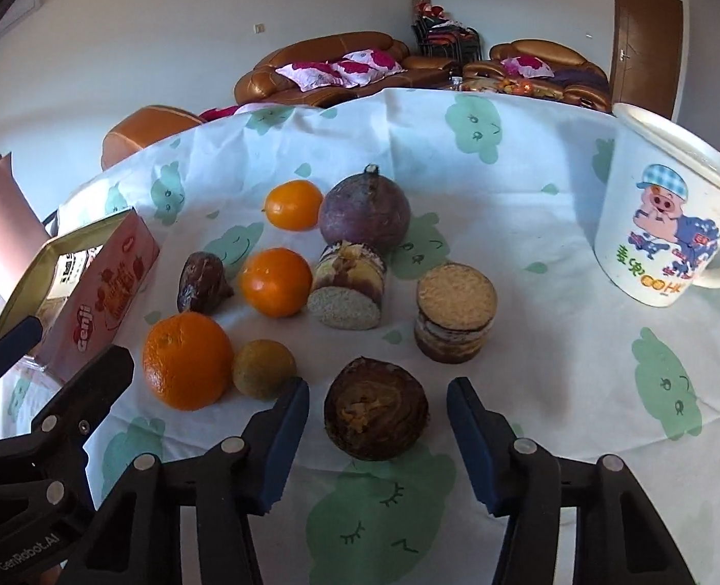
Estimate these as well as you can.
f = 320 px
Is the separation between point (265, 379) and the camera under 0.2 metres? yes
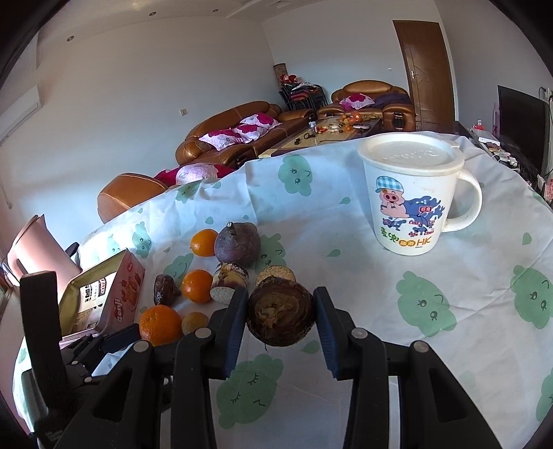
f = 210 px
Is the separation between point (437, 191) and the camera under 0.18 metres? yes
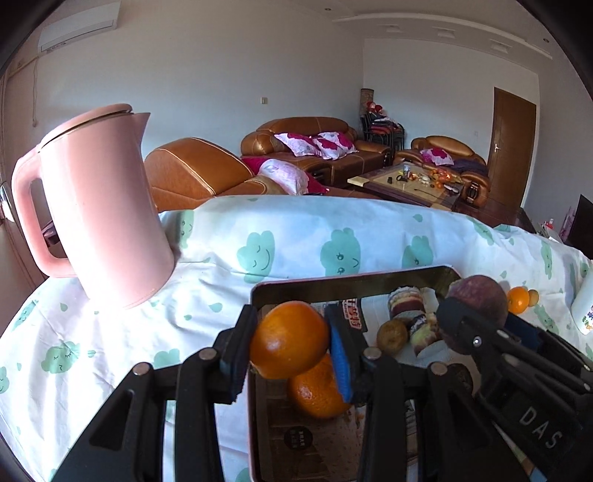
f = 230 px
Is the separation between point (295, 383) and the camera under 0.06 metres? no
